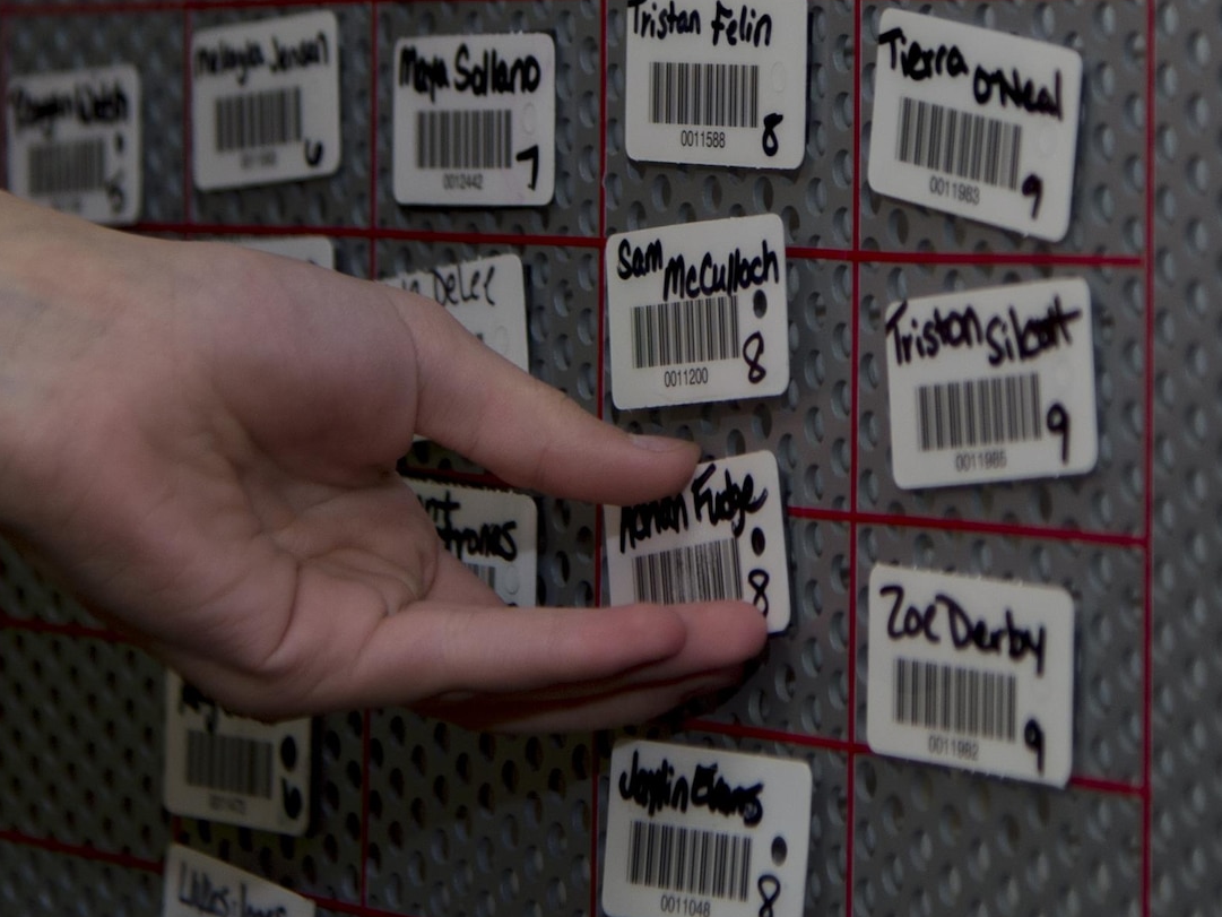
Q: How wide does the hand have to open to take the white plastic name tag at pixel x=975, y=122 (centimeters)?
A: 5.6
